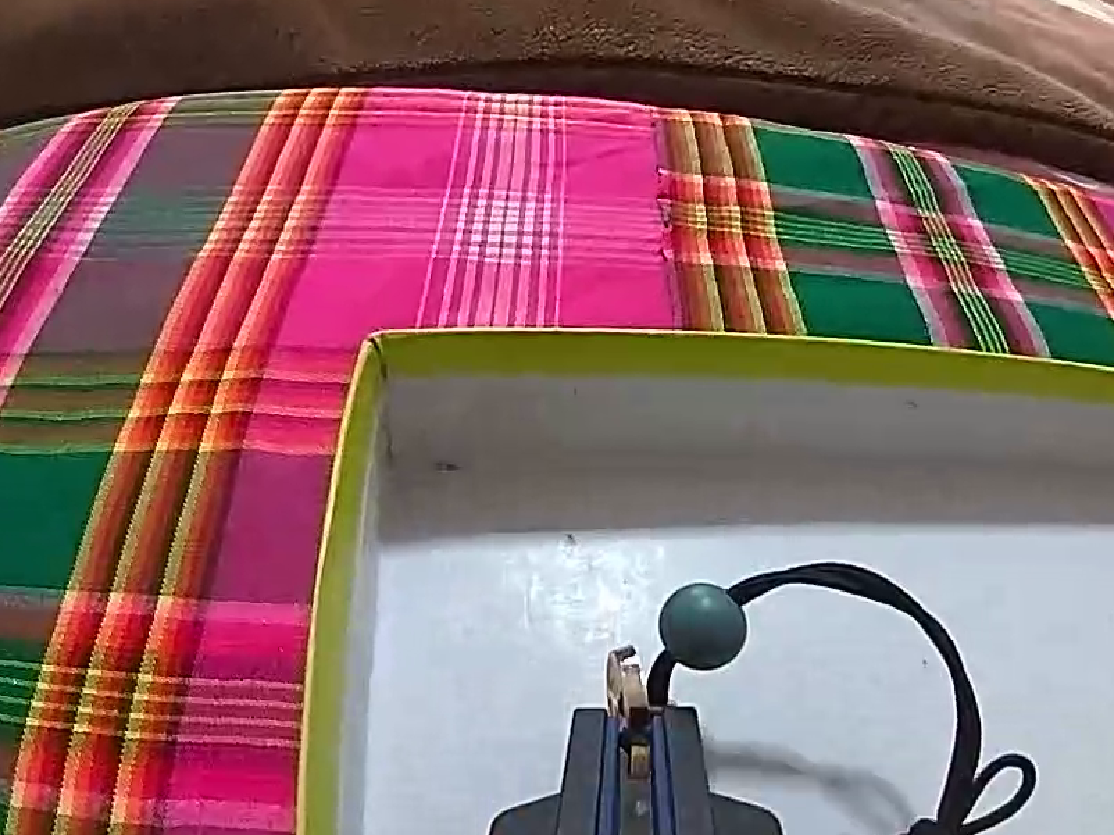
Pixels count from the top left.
Toward the white box seen at 928,374, the teal bead must move in the image in this vertical direction: up.
If the white box seen at 928,374 were picked up and set down at the teal bead, it would have traveled across the image to the left.
